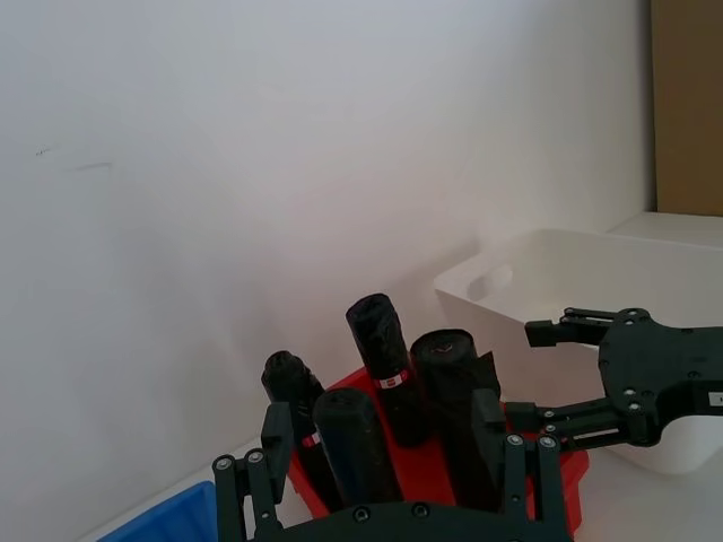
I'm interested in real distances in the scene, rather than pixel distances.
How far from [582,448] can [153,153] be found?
43.4cm

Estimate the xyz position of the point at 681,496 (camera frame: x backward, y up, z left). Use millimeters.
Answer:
(-335, -176, -242)

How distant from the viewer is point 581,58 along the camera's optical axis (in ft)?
2.253

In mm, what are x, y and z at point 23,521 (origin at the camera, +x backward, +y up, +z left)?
(-433, -251, 333)

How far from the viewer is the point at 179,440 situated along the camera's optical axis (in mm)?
495

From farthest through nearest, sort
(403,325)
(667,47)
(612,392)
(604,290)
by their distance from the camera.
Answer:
(667,47)
(403,325)
(604,290)
(612,392)

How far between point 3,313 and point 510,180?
24.76 inches

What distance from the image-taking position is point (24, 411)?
41.8 cm

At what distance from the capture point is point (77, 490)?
45.2 centimetres

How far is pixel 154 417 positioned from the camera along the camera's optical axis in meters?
0.478

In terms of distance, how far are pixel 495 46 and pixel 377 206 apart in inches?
11.06

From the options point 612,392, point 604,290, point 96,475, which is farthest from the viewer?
point 604,290

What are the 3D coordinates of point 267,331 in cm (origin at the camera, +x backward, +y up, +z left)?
(-52.4, -7.9, 11.3)

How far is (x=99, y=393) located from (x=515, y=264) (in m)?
0.508

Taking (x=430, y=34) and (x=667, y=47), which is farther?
(x=667, y=47)

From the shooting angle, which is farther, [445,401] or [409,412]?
[409,412]

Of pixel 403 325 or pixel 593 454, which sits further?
pixel 403 325

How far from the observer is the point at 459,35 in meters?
0.578

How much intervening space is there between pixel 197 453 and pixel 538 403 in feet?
1.241

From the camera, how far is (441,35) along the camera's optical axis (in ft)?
1.854

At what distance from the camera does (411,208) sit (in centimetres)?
59.1

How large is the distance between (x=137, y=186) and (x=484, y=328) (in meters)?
0.375

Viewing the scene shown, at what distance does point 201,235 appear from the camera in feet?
1.545
